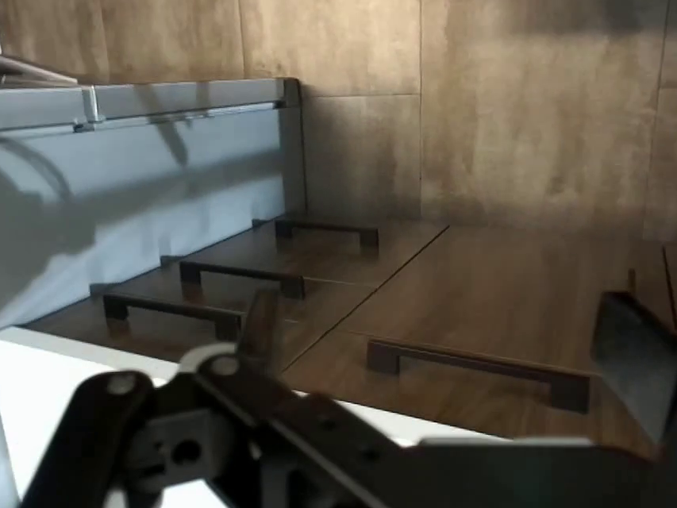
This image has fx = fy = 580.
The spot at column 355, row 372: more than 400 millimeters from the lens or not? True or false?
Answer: true
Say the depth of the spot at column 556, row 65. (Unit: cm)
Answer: about 113.7 centimeters
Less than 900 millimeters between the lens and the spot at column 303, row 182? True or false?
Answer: false
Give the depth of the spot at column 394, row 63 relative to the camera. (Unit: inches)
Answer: about 49.9 inches
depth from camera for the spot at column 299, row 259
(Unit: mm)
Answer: about 1021 millimeters
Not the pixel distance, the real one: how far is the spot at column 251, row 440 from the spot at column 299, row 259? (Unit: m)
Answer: about 0.924 meters
